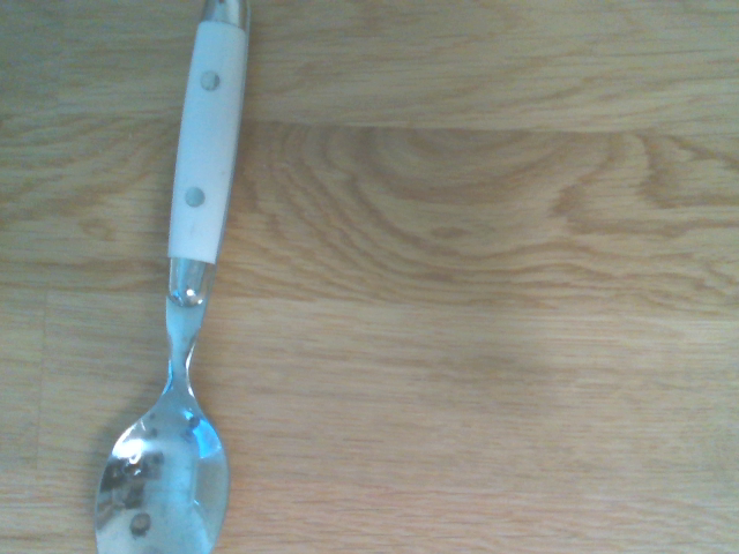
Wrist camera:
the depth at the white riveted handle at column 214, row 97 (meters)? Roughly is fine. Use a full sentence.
The range from the camera to the white riveted handle at column 214, row 97 is 0.19 meters.

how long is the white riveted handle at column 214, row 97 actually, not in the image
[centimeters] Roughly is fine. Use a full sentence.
At full length, the white riveted handle at column 214, row 97 measures close to 6 centimeters.

